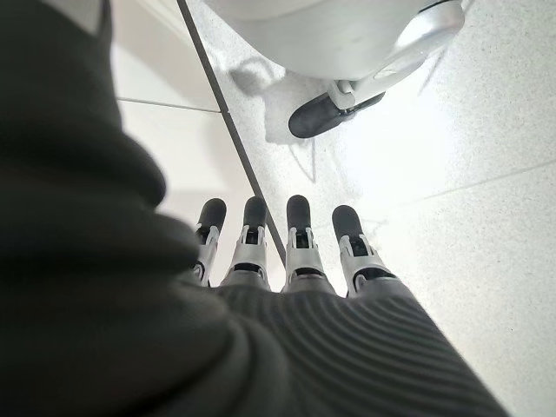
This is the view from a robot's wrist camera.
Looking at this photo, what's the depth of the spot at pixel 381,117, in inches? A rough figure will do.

20 in

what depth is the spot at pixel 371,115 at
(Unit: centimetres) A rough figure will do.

50 cm

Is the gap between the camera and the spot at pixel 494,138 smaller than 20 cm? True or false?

False

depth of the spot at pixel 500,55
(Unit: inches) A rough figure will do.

16 in

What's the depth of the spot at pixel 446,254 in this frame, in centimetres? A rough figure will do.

53 cm

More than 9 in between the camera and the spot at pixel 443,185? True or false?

True

